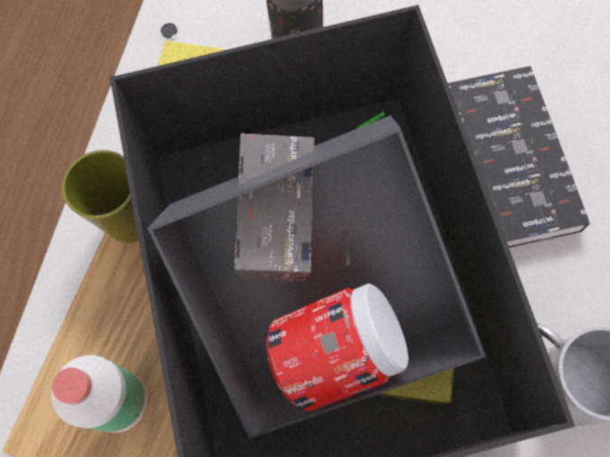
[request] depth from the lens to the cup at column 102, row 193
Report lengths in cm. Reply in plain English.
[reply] Maybe 74.4 cm.
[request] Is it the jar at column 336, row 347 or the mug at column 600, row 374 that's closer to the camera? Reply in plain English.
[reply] The jar, by the look of it.
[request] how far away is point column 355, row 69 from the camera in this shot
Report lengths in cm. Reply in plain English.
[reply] Looks like 73.0 cm.
